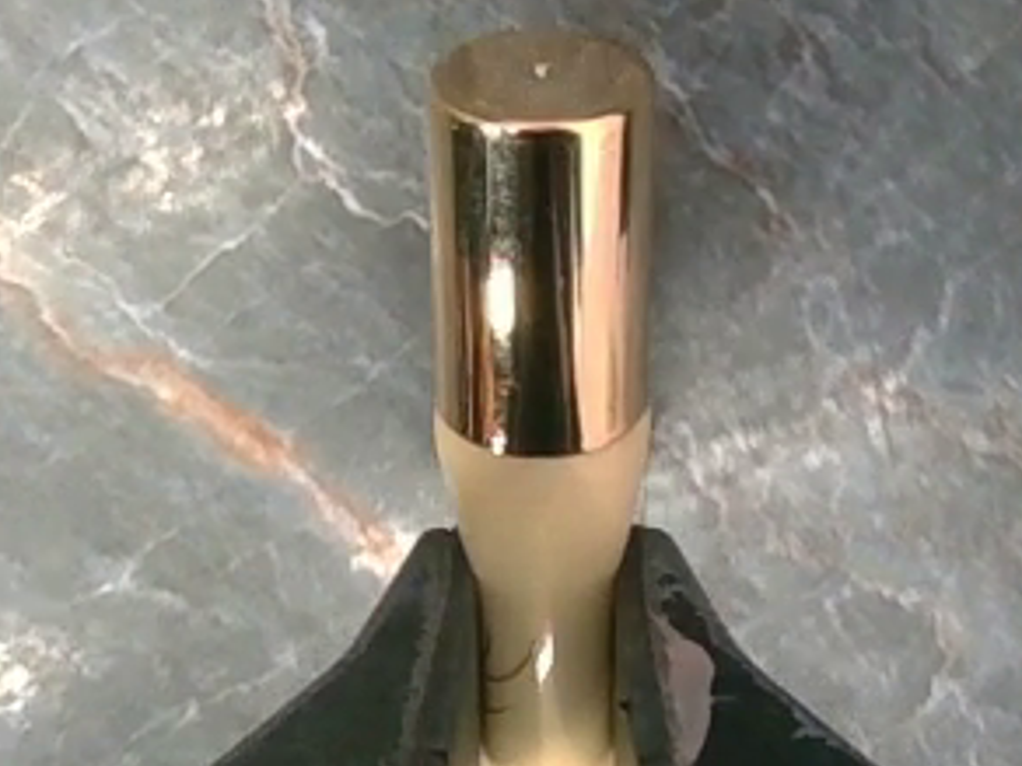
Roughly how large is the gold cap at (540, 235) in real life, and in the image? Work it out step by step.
True size ≈ 3.3 cm
Opposite edges: (540, 33), (540, 452)
Size in the image = 452 - 33 = 419 px
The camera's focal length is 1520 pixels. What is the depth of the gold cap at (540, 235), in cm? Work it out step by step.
Distance = focal length × true size / size in the image = 1520 × 3.3 / 419 = 12.0 cm
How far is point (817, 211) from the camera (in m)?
0.14
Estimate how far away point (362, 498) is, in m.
0.16
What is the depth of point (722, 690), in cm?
10.1
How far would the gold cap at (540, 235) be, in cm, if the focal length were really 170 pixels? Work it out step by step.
Distance = focal length × true size / size in the image = 170 × 3.3 / 419 = 1.3 cm
